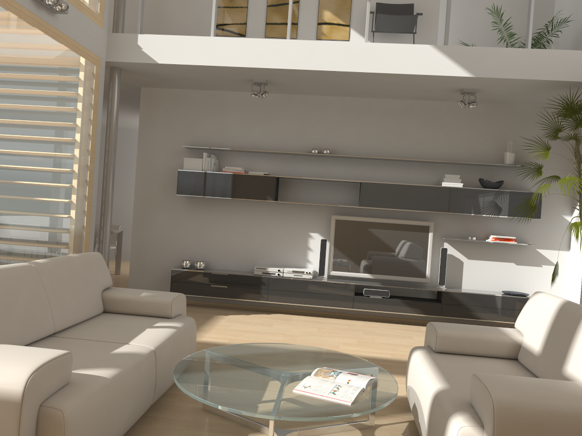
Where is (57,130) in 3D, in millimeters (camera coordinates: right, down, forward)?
(-2094, -783, 4525)

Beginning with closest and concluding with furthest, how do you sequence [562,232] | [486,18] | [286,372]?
[286,372] → [562,232] → [486,18]

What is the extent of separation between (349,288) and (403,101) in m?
2.35

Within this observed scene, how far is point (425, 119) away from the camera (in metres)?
6.10

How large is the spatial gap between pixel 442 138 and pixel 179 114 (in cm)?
327

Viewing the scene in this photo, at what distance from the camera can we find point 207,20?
6338 millimetres

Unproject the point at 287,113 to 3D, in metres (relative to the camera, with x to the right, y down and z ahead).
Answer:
(-0.05, -1.30, 6.25)

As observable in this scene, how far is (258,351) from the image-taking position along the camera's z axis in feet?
10.2

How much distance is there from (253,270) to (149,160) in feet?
6.33

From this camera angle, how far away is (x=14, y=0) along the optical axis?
12.5 ft

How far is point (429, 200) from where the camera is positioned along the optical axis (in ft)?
19.1

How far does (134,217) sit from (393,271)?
10.9ft

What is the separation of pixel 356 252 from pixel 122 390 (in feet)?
13.2

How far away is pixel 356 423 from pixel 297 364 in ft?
1.63

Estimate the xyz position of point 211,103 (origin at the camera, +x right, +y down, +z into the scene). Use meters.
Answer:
(-1.00, -1.45, 6.34)

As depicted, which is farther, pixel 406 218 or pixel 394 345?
pixel 406 218

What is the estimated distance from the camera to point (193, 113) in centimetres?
636

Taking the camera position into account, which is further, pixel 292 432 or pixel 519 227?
pixel 519 227

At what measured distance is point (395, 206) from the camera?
585 centimetres

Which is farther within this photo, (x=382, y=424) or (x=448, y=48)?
(x=448, y=48)

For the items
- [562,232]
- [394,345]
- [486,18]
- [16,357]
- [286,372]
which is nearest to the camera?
[16,357]

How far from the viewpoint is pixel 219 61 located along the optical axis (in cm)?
521

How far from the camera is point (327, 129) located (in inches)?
245
